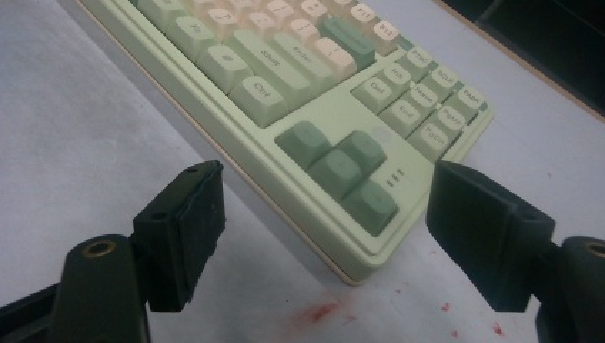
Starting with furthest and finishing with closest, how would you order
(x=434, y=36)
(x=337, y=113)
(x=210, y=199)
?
(x=434, y=36) > (x=337, y=113) > (x=210, y=199)

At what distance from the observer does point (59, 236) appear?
103 mm

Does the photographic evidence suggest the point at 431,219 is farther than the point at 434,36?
No

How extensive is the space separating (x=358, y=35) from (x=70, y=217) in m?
0.167

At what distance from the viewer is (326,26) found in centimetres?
17.7

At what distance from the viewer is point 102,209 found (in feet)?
0.369

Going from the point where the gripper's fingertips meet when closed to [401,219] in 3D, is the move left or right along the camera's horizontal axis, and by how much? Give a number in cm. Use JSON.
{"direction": "right", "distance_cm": 3.4}

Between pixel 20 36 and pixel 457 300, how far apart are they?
23.8 centimetres

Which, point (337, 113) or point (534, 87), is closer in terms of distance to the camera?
point (337, 113)

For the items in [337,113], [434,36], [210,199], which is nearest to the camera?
[210,199]

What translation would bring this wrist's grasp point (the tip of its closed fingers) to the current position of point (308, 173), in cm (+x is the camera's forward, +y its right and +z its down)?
(1.6, -0.5, -0.3)

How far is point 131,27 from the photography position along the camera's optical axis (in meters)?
0.144

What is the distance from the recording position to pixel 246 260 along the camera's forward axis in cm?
12.0

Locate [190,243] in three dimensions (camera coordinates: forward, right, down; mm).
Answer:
(71, -25, 17)

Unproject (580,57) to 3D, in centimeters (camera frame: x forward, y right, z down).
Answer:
(121.8, 112.1, -45.3)

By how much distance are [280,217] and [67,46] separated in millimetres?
134

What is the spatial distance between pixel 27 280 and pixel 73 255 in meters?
0.054

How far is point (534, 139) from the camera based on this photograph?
0.842 ft

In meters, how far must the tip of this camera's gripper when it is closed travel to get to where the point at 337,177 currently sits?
0.013

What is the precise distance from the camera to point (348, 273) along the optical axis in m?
0.122

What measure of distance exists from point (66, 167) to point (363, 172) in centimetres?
11.7

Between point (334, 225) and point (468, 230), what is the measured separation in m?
0.050

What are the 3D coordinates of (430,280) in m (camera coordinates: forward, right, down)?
(0.143, 0.061, 0.051)

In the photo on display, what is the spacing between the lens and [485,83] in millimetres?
286

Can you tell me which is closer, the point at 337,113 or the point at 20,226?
the point at 20,226

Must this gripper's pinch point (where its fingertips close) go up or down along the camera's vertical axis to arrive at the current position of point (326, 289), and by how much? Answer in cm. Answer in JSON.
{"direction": "down", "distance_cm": 4.4}

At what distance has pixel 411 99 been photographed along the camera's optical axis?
0.538 ft
